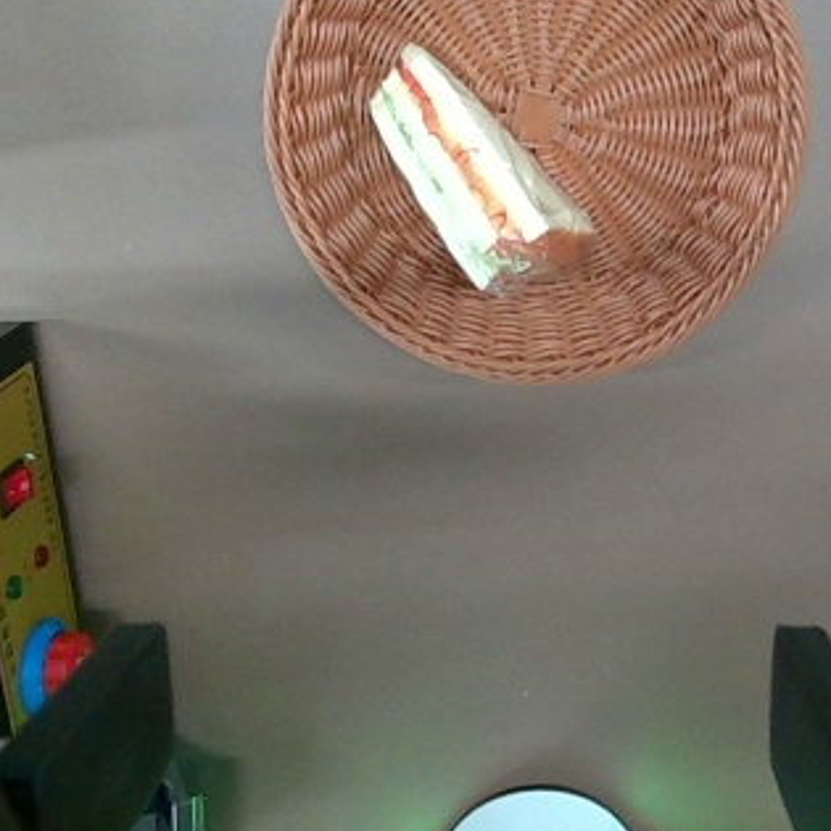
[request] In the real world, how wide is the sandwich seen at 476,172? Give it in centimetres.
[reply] 5.8 centimetres
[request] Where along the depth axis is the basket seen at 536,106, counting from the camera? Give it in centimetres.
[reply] 58.6 centimetres
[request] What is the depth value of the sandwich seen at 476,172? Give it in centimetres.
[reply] 51.4 centimetres
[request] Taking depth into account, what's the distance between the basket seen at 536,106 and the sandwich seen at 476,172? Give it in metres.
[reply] 0.091 metres
